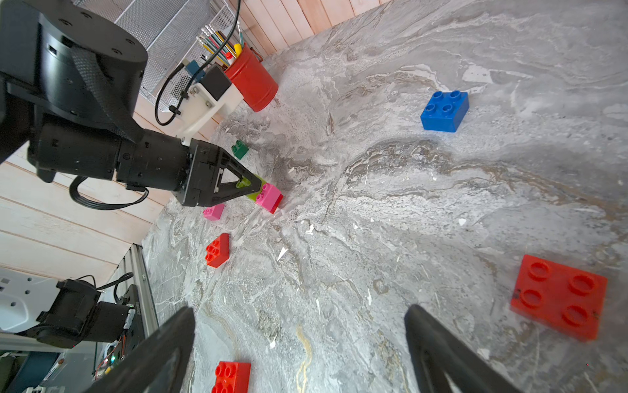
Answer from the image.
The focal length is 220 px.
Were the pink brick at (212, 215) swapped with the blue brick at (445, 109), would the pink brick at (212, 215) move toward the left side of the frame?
no
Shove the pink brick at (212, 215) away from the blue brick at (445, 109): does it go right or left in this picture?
left
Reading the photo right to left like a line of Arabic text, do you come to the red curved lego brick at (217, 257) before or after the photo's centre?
after
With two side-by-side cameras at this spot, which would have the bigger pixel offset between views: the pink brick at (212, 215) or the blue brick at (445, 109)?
the blue brick
